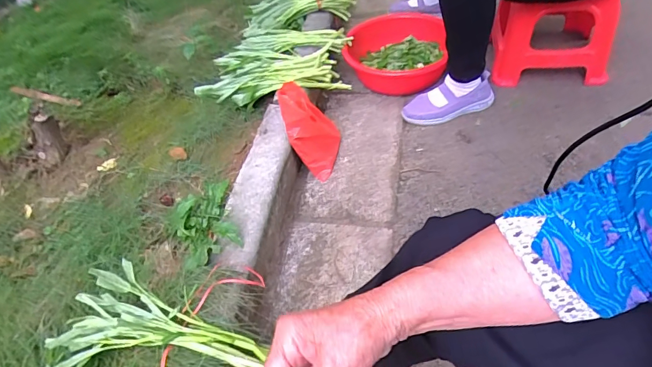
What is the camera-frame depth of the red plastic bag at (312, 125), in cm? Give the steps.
Edge pixels: (277, 91), (334, 163)
Actual span across the line of sight: about 23.4 cm
Span in the image = sqrt((334 - 277)^2 + (163 - 91)^2) = 92 px
Focal length: about 410 px
Distance = focal length * actual span / span in the image = 410 * 23.4 / 92 = 104.3 cm
